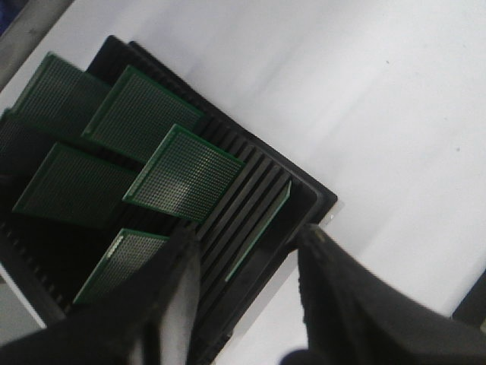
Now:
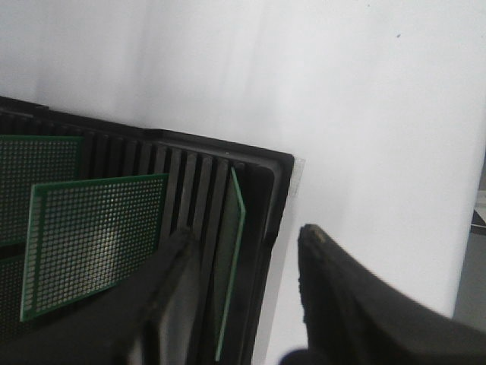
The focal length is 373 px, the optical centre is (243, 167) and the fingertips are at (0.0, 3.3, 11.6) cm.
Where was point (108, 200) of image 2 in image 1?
[205, 158]
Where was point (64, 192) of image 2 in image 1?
[186, 138]
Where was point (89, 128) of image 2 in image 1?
[211, 111]
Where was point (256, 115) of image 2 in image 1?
[325, 157]
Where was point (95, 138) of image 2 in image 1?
[212, 119]
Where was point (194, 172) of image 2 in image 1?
[263, 170]
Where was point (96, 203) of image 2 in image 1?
[198, 156]
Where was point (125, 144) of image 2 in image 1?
[228, 132]
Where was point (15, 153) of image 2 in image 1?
[164, 102]
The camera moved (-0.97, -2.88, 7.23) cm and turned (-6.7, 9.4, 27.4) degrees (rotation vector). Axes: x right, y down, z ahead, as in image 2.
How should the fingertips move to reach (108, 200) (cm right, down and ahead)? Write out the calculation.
Match in image 1: (205, 158)
Lens distortion: small
With the camera's turn undone = (205, 158) rotated by (6.7, -9.4, -27.4) degrees = (133, 149)
Disparity in y = 149 - 200 = -51 px
Pixels from centre = 149 - 167 = -18 px
Depth = (focal length * move down - pixels from centre * move ahead) / disparity = (373 * (-2.88) - (-18) * 7.23) / (-51) = (-1074.24 - (-130.14)) / (-51) = -944.1 / (-51) = 18.5 cm
Right of the camera = (x - centre x) * depth / focal length = (108 - 243) * 18.5 / 373 = -6.7 cm
Down from the camera = (y - centre y) * depth / focal length = (200 - 167) * 18.5 / 373 = 1.6 cm
From the fingertips = (right, down, depth) - fingertips = (-6.7, 1.6, 18.5) - (0.0, 3.3, 11.6) = (-6.7, -1.7, 6.9) cm
If I closed now, would that point be between the fingertips? no
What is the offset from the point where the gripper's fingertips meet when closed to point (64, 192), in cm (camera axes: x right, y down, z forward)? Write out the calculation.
Match in image 1: (186, 138)
Lens distortion: small
With the camera's turn undone = (186, 138) rotated by (6.7, -9.4, -27.4) degrees = (104, 139)
Disparity in y = 139 - 192 = -53 px
Pixels from centre = 139 - 167 = -28 px
Depth = (focal length * move down - pixels from centre * move ahead) / disparity = (373 * (-2.88) - (-28) * 7.23) / (-53) = (-1074.24 - (-202.44)) / (-53) = -871.8 / (-53) = 16.4 cm
Right of the camera = (x - centre x) * depth / focal length = (64 - 243) * 16.4 / 373 = -7.9 cm
Down from the camera = (y - centre y) * depth / focal length = (192 - 167) * 16.4 / 373 = 1.1 cm
From the fingertips = (right, down, depth) - fingertips = (-7.9, 1.1, 16.4) - (0.0, 3.3, 11.6) = (-7.9, -2.2, 4.8) cm
If I closed now, would that point be between the fingertips? no
